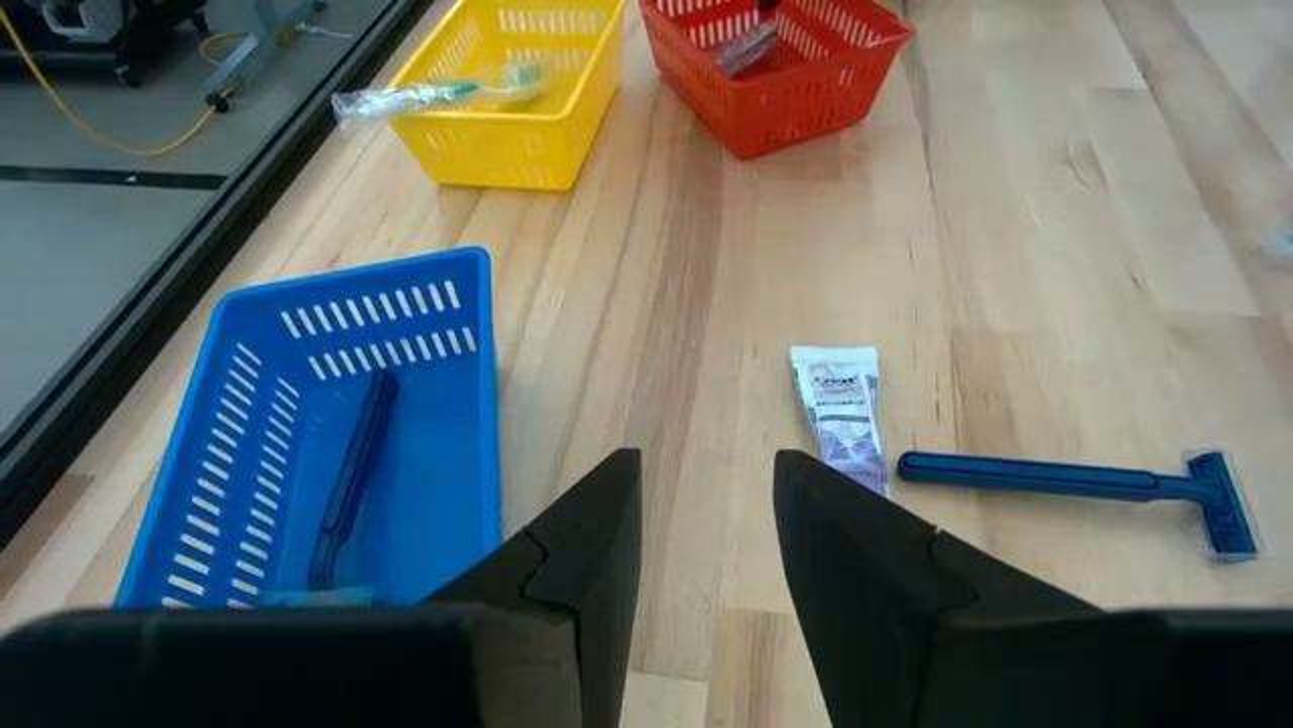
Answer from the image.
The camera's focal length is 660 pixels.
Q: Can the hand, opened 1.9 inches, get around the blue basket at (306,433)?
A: No.
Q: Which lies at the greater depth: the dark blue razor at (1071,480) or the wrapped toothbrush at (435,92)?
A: The wrapped toothbrush.
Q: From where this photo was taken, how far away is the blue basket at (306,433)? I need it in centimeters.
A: ~28.5 centimeters.
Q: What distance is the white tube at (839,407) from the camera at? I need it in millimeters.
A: ~259 millimeters.
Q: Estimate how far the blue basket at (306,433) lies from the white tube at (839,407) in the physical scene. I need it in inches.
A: ~9.0 inches.
